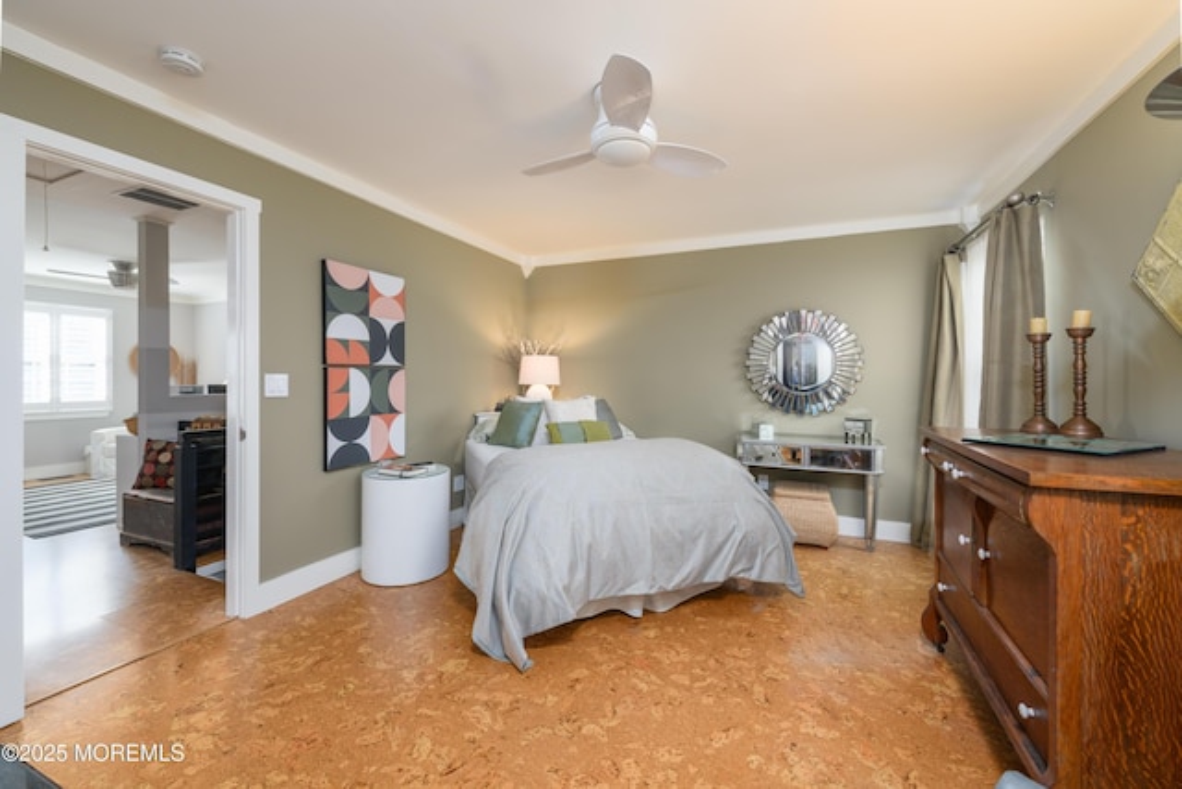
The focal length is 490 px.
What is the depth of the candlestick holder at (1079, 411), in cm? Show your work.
Endpoints: (1073, 322), (1083, 439)
Real size ≈ 41.6 cm
Size in pixels = √((1083 − 1073)² + (439 − 322)²) = 117 px
Distance from the camera = focal length × real size / size in pixels = 490 × 41.6 / 117 = 174.2 cm
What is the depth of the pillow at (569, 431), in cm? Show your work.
Endpoints: (547, 433), (584, 431)
Real size ≈ 26.7 cm
Size in pixels = √((584 − 547)² + (433 − 431)²) = 37 px
Distance from the camera = focal length × real size / size in pixels = 490 × 26.7 / 37 = 353.6 cm
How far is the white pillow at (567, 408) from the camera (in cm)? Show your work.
Endpoints: (545, 411), (595, 407)
Real size ≈ 38.4 cm
Size in pixels = √((595 − 545)² + (411 − 407)²) = 50 px
Distance from the camera = focal length × real size / size in pixels = 490 × 38.4 / 50 = 376.3 cm
